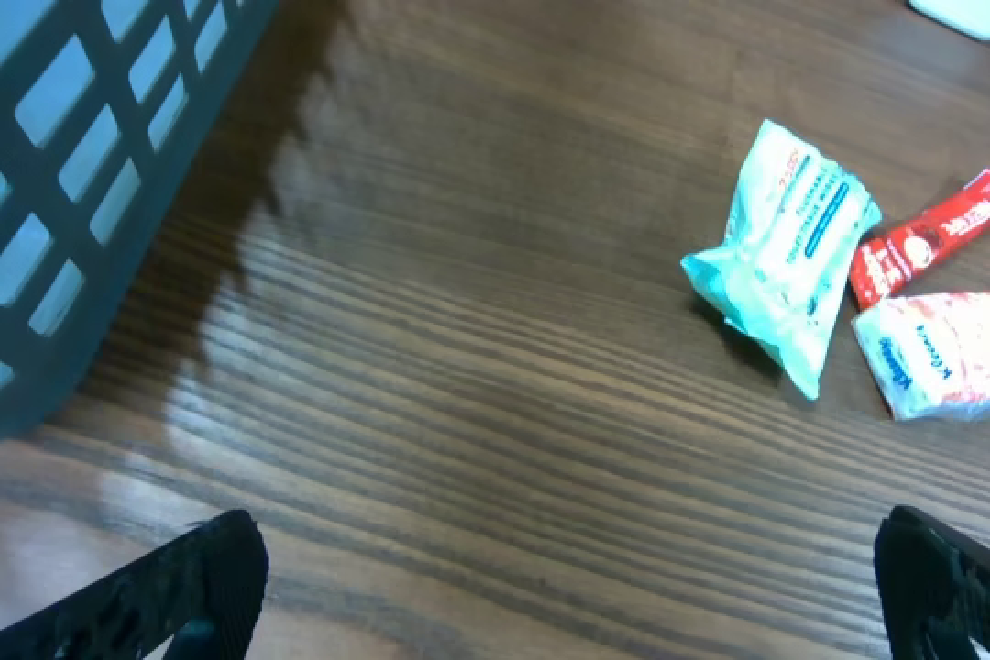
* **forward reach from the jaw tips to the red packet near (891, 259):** 22.4 centimeters.
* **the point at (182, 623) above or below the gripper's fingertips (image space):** Below.
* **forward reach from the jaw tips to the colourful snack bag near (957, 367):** 16.1 centimeters.
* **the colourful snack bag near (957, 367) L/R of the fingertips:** Right.
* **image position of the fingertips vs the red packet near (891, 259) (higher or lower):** Lower.
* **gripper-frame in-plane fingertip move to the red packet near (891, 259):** 16.6 centimeters to the right, then 3.1 centimeters down.
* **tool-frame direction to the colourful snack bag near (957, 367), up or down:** Down.
